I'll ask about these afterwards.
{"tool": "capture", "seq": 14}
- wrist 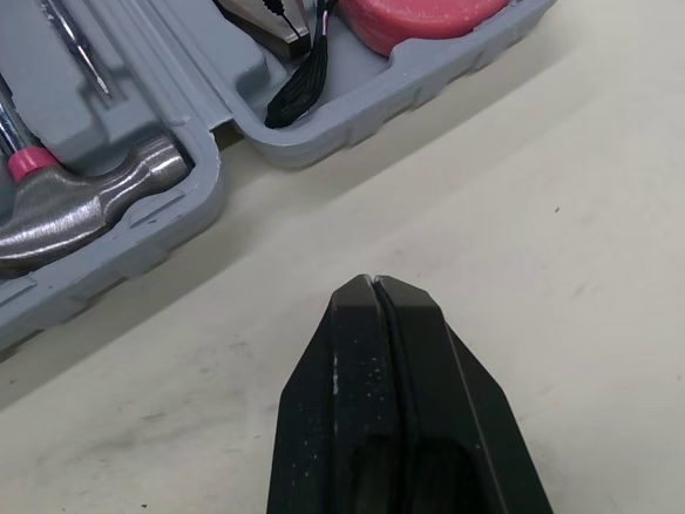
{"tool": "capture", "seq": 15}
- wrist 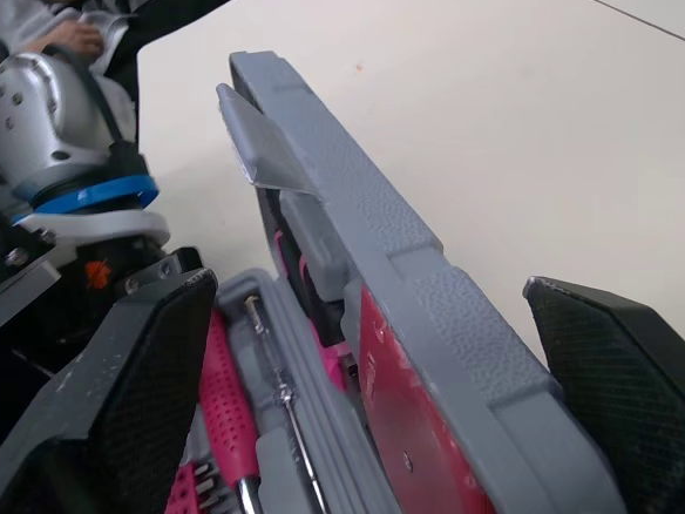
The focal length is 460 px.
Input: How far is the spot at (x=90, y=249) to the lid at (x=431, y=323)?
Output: Going straight from the spot at (x=90, y=249) to the lid at (x=431, y=323) covers 17.3 cm.
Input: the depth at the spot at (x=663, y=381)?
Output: In camera coordinates, the spot at (x=663, y=381) has a depth of 6.1 cm.
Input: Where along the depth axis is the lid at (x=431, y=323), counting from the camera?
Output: From the look of it, the lid at (x=431, y=323) is 8.7 cm from the camera.
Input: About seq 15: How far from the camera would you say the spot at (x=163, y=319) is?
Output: The camera's distance to the spot at (x=163, y=319) comes out to 7.1 cm.
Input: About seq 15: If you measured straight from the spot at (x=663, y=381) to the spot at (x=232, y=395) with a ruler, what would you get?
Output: The spot at (x=663, y=381) and the spot at (x=232, y=395) sit about 19.9 cm from each other.
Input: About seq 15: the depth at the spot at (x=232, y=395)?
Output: The camera's distance to the spot at (x=232, y=395) comes out to 22.7 cm.
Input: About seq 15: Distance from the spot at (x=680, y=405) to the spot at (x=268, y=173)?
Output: From the spot at (x=268, y=173) to the spot at (x=680, y=405) it is 9.6 cm.
